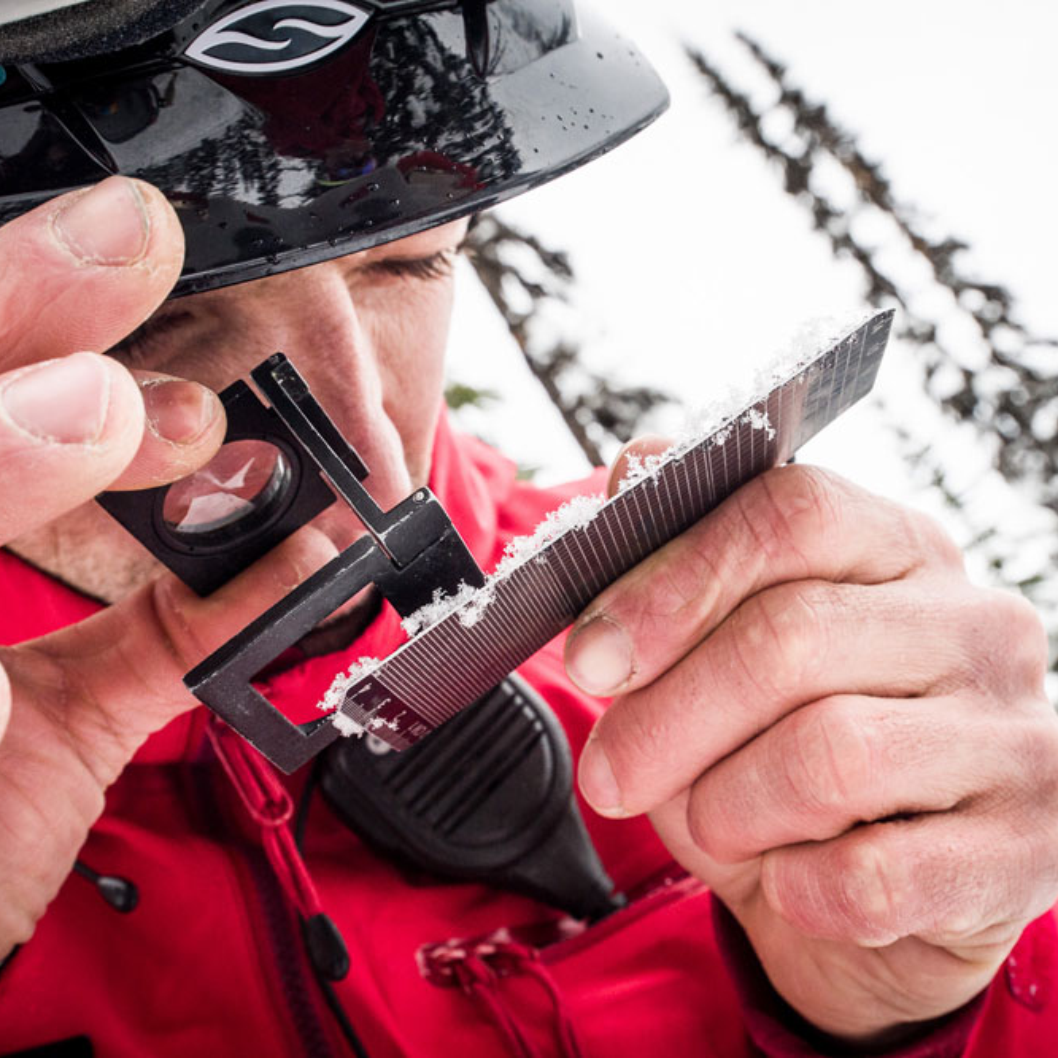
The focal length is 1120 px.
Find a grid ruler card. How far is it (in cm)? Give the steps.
Pixel: (599, 550)
Endpoints: (323, 741), (890, 321)
Apparent size = √((890 - 323)² + (741 - 321)²) = 706 px
Real size ≈ 11.0 cm
Distance from the camera = focal length × real size / apparent size = 1120 × 11.0 / 706 = 17.5 cm
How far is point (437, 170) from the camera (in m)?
0.203
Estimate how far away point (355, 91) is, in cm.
19.8
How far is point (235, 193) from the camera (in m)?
0.190
